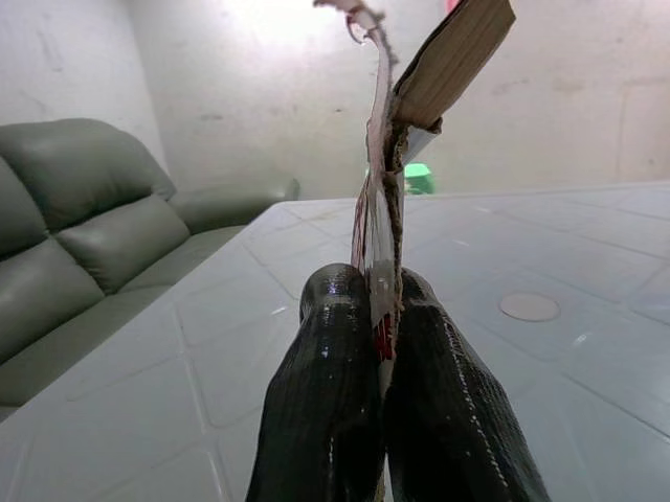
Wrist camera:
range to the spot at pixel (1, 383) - 86.8 centimeters
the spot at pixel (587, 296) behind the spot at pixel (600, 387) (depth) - 10.8 centimeters
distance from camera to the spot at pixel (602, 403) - 24.6 centimeters
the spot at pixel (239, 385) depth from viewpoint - 30.5 centimeters
